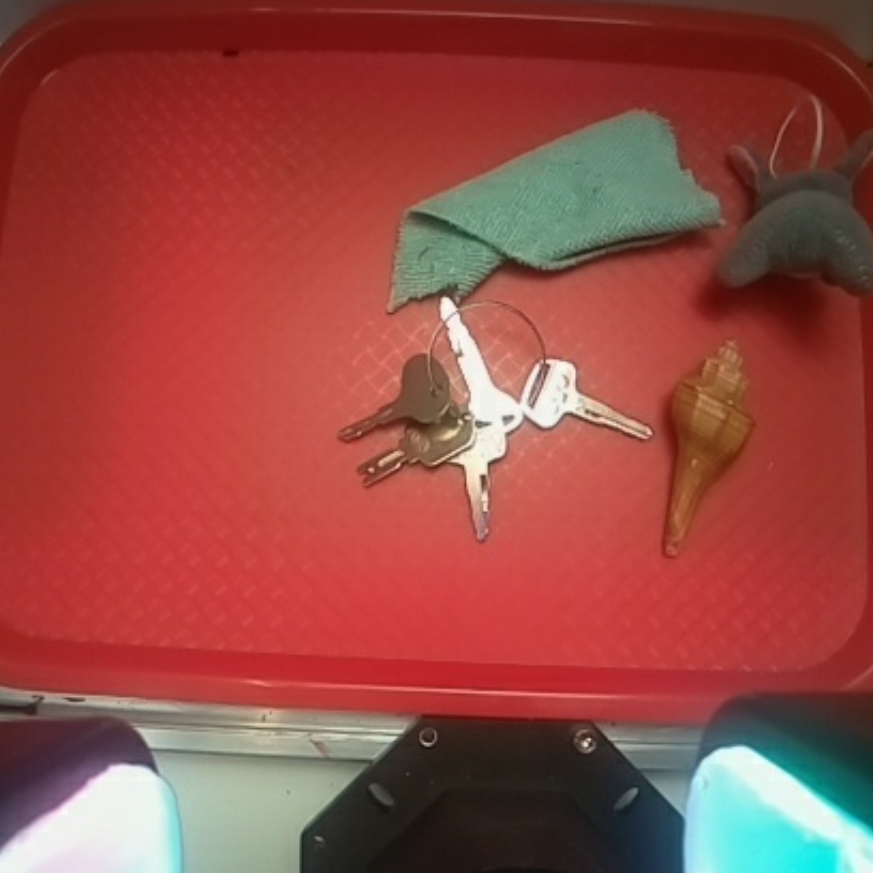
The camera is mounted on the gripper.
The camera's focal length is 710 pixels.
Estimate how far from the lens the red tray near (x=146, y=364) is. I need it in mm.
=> Approximately 294mm.
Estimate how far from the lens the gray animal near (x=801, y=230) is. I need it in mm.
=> Approximately 258mm.
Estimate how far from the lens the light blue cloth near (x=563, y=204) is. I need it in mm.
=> Approximately 293mm.
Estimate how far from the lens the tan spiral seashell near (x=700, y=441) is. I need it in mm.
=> Approximately 276mm.
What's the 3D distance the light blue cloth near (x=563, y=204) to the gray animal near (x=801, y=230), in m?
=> Approximately 0.093m.
